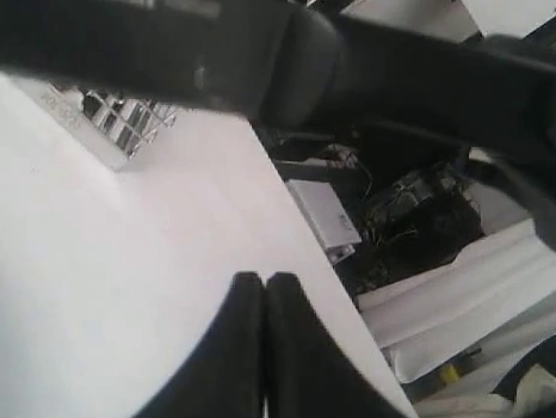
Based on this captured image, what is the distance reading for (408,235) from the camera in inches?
134.06

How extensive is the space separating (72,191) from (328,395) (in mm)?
288

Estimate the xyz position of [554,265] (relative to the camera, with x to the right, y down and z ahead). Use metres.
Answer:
(0.833, 0.167, 1.841)

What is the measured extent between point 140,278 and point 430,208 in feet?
10.658

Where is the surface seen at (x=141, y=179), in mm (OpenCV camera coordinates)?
(-94, -20, 399)

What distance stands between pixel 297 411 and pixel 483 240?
206.2 cm

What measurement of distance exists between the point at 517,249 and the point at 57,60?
196.5 centimetres

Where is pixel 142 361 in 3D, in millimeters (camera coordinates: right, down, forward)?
(-70, 78, 309)

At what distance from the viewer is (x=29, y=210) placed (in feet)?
0.981

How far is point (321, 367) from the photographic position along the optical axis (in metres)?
0.084

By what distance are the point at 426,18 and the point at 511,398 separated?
203.1 centimetres

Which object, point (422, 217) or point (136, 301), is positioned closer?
point (136, 301)

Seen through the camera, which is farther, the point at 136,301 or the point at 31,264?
the point at 136,301

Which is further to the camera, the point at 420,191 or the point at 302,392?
the point at 420,191

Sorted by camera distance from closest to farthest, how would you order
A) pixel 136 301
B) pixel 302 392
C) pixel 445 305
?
1. pixel 302 392
2. pixel 136 301
3. pixel 445 305

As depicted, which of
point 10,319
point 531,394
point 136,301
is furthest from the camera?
point 531,394

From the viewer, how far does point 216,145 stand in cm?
53.1

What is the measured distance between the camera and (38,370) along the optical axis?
0.254 metres

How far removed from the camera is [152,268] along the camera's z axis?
357mm

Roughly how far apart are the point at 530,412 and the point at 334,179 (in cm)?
220.5

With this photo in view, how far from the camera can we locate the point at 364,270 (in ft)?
9.114

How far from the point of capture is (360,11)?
2.270 meters

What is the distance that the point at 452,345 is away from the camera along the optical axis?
201.5cm
